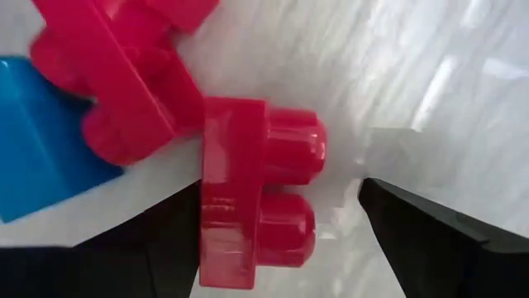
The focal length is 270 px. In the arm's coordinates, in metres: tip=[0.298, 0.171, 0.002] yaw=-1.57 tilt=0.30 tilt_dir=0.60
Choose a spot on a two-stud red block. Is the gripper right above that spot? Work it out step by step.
Two-stud red block: at (260, 199)
Where the gripper would land: (290, 195)
Error right in the image ~ -0.007 m
Error up in the image ~ 0.006 m
Image right, in the arm's axes = (cos(yaw), sin(yaw)) = (cos(-1.57), sin(-1.57)) = (0.001, -1.000)
Image up, in the arm's axes = (-sin(yaw), cos(yaw)) = (1.000, 0.001)
Move = error right * image right + error up * image up = -0.007 * (0.001, -1.000) + 0.006 * (1.000, 0.001) = (0.006, 0.007) m
New position = tip + move = (0.298, 0.171) + (0.006, 0.007) = (0.304, 0.178) m
Distance to move = sqrt(0.006**2 + 0.007**2) = 0.009 m
Lined up (within 0.02 m)? 0.009 < 0.02, so yes
